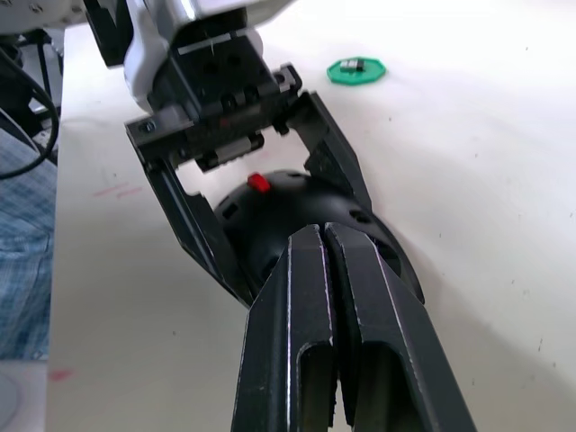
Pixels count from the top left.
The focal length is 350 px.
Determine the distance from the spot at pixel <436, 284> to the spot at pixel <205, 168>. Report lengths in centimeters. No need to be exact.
roughly 12 centimeters
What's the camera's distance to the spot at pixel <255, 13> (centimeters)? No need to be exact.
roughly 15 centimeters
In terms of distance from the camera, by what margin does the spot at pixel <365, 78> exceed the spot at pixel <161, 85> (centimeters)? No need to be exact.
roughly 15 centimeters
